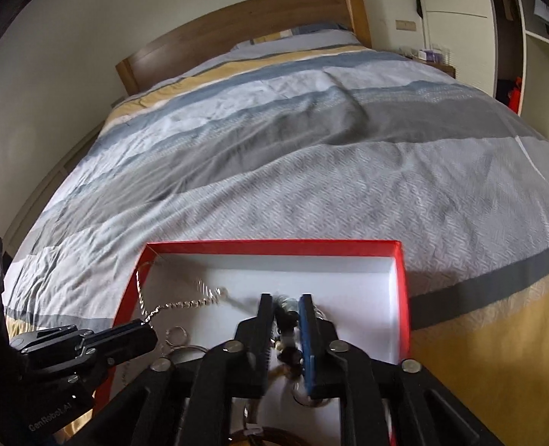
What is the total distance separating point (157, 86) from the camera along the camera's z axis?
1189 mm

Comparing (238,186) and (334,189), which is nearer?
(334,189)

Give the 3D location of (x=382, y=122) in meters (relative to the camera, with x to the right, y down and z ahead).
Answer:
(0.147, -0.143, 0.283)

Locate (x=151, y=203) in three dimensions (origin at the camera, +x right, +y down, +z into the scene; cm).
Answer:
(-17.9, -3.0, 30.7)

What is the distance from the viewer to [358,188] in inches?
8.04

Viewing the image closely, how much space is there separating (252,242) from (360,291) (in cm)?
8.1

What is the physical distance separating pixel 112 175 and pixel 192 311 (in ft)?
1.68

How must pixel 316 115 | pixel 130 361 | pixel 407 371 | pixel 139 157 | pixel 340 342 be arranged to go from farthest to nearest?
pixel 139 157 → pixel 316 115 → pixel 130 361 → pixel 340 342 → pixel 407 371

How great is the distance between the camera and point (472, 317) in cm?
10.3

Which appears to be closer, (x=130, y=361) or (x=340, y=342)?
(x=340, y=342)

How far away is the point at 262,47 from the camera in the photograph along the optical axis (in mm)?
1103

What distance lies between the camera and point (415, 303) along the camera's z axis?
12.8 centimetres

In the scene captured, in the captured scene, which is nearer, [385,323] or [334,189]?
[385,323]

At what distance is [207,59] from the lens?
1307 mm

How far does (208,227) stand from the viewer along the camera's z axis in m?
0.23

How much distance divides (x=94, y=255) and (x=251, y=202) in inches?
10.10

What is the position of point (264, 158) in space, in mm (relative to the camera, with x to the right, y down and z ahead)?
(-13, -81, 287)

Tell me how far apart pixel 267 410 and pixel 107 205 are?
1.429 ft

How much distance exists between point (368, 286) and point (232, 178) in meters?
0.20

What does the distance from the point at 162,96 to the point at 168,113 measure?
0.50 meters

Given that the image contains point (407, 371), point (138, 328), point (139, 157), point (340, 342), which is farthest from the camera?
point (139, 157)

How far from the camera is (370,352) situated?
4.66 inches

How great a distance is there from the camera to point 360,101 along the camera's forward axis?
352 mm
